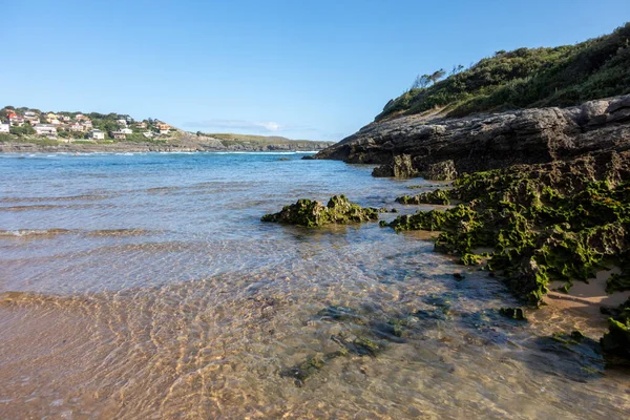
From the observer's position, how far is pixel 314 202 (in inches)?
416

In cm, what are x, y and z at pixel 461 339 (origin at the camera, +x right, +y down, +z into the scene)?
(155, 137, 410)

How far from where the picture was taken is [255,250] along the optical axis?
311 inches

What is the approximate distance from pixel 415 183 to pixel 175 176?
54.7ft

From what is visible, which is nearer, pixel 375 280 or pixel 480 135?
pixel 375 280

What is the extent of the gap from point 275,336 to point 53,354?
2.28 metres

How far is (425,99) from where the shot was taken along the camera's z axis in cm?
5762

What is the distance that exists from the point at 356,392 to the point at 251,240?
5714mm

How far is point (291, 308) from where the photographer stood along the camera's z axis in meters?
5.03

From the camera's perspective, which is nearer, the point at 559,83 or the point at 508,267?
the point at 508,267

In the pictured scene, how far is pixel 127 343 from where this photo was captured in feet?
13.8

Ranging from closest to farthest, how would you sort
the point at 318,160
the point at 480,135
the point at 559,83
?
the point at 480,135 < the point at 559,83 < the point at 318,160

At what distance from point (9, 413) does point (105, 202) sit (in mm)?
13092

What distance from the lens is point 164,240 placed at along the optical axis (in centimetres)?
874

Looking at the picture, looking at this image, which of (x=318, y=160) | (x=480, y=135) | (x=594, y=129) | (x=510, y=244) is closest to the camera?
(x=510, y=244)

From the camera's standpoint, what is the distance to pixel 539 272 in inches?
200

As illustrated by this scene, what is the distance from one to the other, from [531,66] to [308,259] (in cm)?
5139

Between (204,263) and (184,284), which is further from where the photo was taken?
(204,263)

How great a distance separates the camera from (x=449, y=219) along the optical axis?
362 inches

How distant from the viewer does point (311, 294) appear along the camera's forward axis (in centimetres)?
547

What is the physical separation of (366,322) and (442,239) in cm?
373

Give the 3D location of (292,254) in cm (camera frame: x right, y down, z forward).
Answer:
(-44, 87, 756)

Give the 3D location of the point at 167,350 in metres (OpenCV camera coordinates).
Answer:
(-1.55, 1.48, 4.07)
